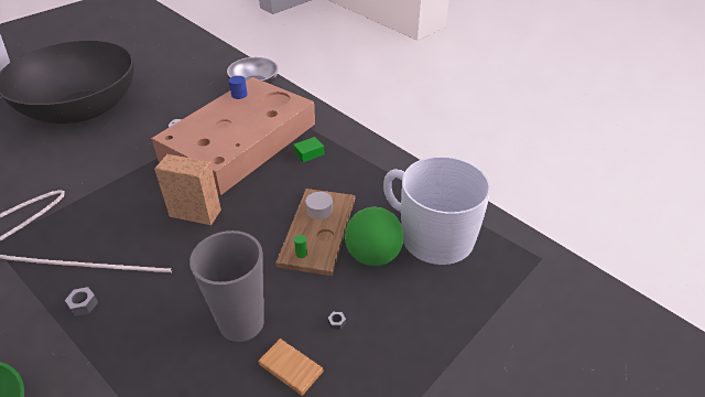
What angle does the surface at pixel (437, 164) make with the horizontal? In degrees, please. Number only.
89
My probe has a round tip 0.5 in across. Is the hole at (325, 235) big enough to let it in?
yes
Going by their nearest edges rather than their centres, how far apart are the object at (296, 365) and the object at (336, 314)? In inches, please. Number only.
1.7
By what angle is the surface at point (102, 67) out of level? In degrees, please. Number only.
50
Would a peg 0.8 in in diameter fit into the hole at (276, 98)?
yes
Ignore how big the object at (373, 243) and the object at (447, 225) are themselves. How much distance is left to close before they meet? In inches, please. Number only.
0.2
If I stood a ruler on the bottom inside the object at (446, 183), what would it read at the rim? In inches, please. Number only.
3.3
